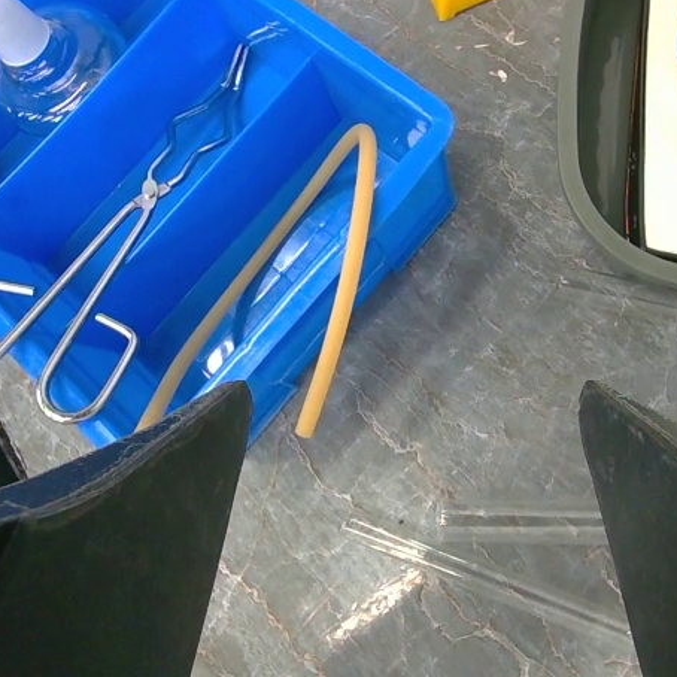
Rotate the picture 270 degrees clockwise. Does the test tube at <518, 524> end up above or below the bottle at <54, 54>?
Above.

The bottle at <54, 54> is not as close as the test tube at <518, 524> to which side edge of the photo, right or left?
Right.

